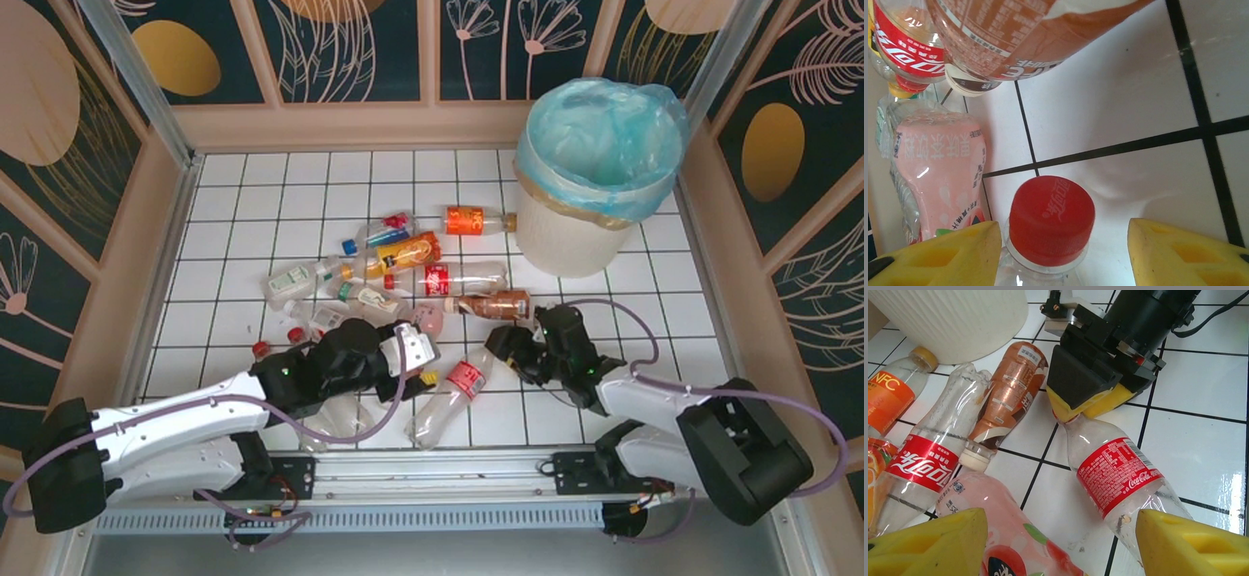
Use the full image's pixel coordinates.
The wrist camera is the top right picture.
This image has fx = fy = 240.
What gripper opening do I need for the red cap @ 1051,217, in cm? about 2.8 cm
